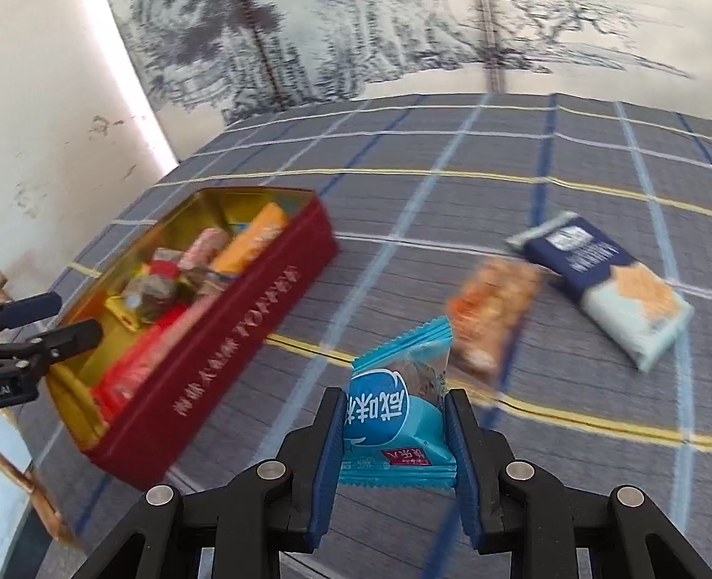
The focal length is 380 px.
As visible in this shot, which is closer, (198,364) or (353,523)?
(353,523)

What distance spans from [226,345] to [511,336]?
0.545 ft

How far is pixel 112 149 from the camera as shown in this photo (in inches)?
37.86

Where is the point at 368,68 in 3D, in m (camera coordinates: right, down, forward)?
(0.016, -0.463, 0.689)

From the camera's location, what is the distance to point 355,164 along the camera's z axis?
0.410 metres

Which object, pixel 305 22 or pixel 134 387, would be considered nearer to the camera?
pixel 134 387

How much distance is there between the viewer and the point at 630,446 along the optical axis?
0.422ft

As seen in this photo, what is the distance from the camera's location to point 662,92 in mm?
426

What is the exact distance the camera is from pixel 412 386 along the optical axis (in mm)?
108

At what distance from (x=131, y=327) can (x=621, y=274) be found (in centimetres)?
38.5

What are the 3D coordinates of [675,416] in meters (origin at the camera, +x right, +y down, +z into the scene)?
(0.156, 0.063, 0.127)

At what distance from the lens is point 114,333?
30.3 centimetres

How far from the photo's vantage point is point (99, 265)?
0.443 meters

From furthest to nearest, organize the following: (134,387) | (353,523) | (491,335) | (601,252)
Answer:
(134,387) → (601,252) → (491,335) → (353,523)

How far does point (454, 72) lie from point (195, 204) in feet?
1.826

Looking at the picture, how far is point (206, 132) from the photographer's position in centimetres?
97.0

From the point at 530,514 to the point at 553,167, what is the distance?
1.106 ft

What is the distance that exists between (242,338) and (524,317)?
0.561ft

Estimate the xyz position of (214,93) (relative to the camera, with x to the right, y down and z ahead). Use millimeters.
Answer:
(-388, -520, 858)

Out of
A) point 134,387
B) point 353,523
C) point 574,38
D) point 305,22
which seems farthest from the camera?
point 305,22

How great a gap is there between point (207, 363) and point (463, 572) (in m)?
0.173

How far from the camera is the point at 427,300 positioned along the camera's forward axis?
233mm

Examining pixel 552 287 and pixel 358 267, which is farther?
pixel 358 267
